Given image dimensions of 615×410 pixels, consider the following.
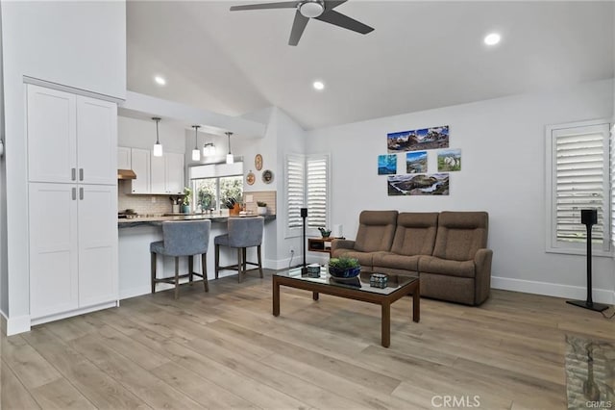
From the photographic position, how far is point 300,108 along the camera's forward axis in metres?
6.01

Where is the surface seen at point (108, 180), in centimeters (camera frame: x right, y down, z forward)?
(-221, -27, 380)

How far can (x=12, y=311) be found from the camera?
3.15 metres

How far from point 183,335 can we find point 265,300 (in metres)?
1.25

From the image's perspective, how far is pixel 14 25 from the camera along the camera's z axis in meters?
3.09

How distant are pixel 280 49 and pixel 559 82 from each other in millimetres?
3559

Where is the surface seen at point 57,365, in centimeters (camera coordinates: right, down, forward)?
(-185, 118, 254)

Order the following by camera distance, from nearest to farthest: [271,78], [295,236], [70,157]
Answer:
[70,157] < [271,78] < [295,236]

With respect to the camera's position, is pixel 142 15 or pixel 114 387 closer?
pixel 114 387

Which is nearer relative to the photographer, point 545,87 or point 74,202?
point 74,202

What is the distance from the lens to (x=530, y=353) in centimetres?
271

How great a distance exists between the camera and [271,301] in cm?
417

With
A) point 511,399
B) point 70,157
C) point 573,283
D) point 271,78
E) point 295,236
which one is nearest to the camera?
point 511,399

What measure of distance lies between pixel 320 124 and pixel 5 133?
4508mm

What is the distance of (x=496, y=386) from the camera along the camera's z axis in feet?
7.35

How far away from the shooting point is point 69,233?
3516mm

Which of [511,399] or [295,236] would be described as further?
[295,236]

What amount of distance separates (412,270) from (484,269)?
81 centimetres

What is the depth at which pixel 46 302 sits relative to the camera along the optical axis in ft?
11.0

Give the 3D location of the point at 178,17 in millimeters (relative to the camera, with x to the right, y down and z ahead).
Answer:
(-1659, -2399, 4406)

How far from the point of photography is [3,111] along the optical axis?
10.5 ft

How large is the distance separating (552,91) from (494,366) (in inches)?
144

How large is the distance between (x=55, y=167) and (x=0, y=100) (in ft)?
2.39
